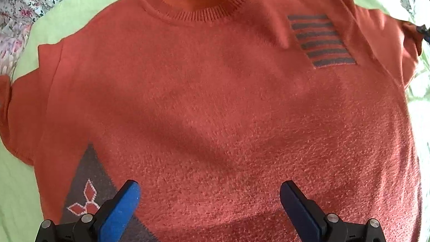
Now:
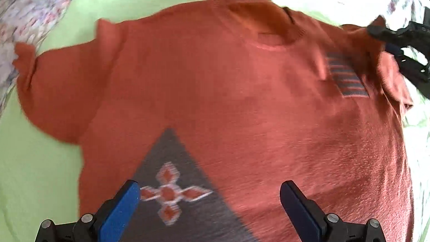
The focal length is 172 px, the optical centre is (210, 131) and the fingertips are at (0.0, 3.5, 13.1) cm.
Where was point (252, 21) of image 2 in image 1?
out of view
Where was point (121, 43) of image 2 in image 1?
[58, 63]
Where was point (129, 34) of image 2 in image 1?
[64, 51]
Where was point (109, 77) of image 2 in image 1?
[48, 100]
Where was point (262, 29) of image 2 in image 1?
[198, 4]
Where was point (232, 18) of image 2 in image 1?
[161, 3]
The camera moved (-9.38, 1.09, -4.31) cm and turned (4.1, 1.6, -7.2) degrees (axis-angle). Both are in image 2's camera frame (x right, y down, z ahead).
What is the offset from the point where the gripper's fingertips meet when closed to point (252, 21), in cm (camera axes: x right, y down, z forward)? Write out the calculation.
Same point in image 1: out of view, so can't triangulate
Depth by eye ≈ 25.0 cm
Right of the camera ≈ 7.3 cm
Down from the camera ≈ -19.3 cm
From the fingertips = (right, down, depth) - fingertips = (7.3, -19.3, 25.0) - (0.0, 3.5, 13.1) = (7.3, -22.8, 11.9) cm
If I closed now, would that point be between the fingertips? no
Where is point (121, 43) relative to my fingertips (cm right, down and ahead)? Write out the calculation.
Same point in image 1: (58, 63)
Lens distortion: too large to triangulate
Depth by eye ≈ 23.1 cm
Right of the camera ≈ -14.9 cm
Down from the camera ≈ -14.6 cm
From the fingertips = (right, down, depth) - fingertips = (-14.9, -14.6, 23.1) - (0.0, 3.5, 13.1) = (-14.9, -18.1, 10.0) cm
If I closed now, would that point be between the fingertips? no
